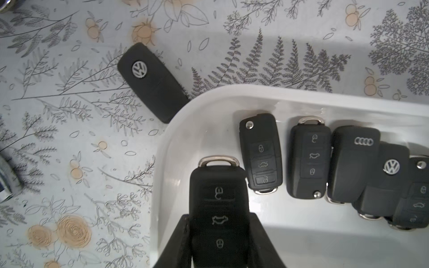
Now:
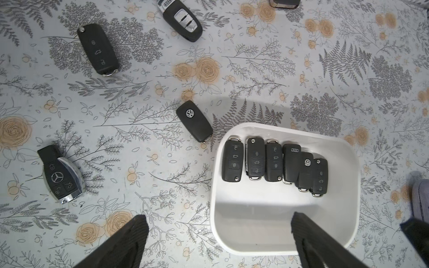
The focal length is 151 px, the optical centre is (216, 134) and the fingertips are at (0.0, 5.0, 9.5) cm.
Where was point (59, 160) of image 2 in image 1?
out of view
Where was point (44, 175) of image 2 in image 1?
out of view
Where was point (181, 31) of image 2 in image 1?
out of view
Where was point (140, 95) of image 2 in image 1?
[65, 42]
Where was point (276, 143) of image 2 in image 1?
[319, 125]
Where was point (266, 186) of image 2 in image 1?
[290, 203]
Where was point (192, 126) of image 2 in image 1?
[148, 95]
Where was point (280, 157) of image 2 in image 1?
[325, 155]
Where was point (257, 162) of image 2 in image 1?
[264, 165]
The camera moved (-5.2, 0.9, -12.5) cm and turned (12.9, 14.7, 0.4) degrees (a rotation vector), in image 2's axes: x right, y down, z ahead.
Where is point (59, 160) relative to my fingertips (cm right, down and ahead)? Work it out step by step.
Match in image 1: out of view, so can't triangulate
Depth by eye ≈ 19.8 cm
Right of the camera ≈ -20.7 cm
Down from the camera ≈ 3.2 cm
Offset = (right, down, depth) − fingertips = (-20.7, 3.2, 19.8) − (0.0, 5.0, 9.5) = (-20.7, -1.8, 10.3) cm
Between the fingers? no
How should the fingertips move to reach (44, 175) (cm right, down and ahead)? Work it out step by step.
Match in image 1: out of view, so can't triangulate
Depth by eye ≈ 19.4 cm
Right of the camera ≈ -22.2 cm
Down from the camera ≈ 4.8 cm
Offset = (right, down, depth) − fingertips = (-22.2, 4.8, 19.4) − (0.0, 5.0, 9.5) = (-22.2, -0.2, 9.9) cm
Between the fingers? no
